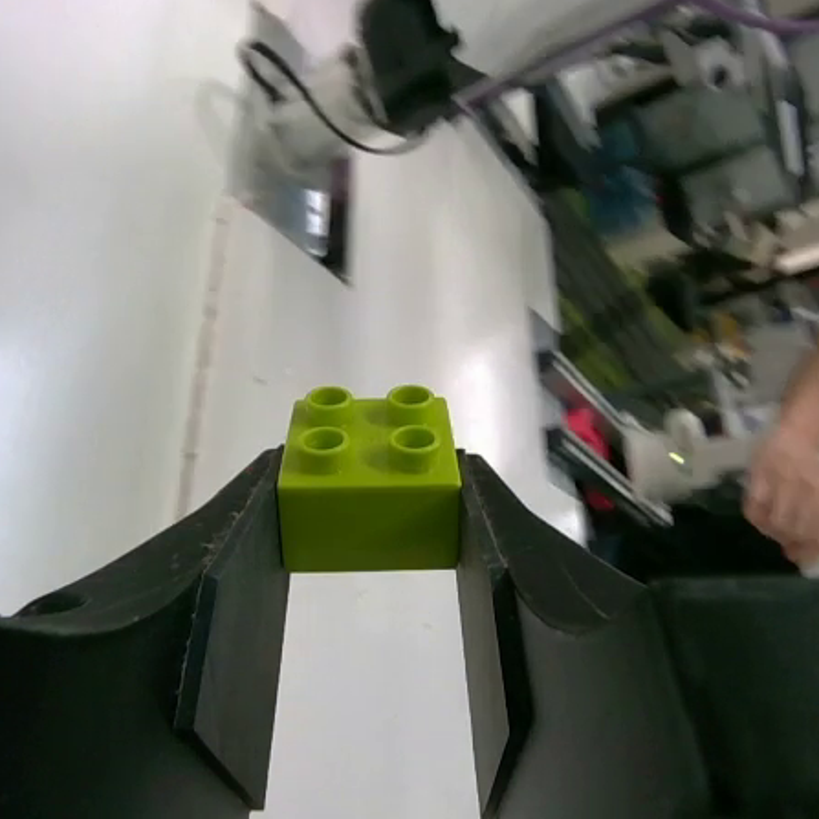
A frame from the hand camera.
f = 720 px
How wide is the lime brick near <369, 480> from the gripper's point of view (centimetres)? 3.2cm
How far does the camera sit from the lime brick near <369, 480> (centimetres)? 12.6cm
